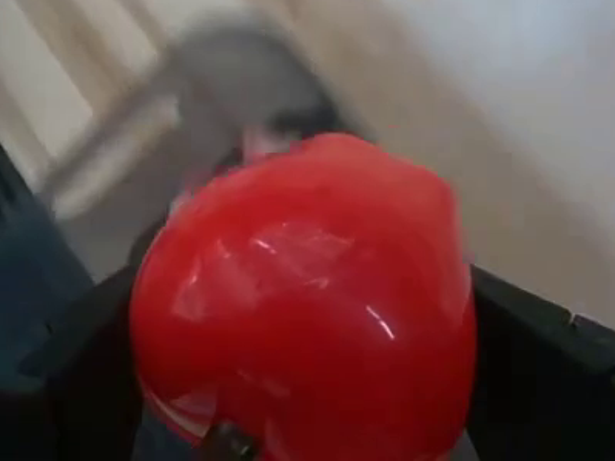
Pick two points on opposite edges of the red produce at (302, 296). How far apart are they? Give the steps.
Real size ≈ 5.2 cm
Edges: (131, 296), (472, 296)
Apparent size = 472 - 131 = 341 px
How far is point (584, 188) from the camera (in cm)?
16.8
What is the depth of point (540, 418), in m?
0.068
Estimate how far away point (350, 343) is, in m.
0.066
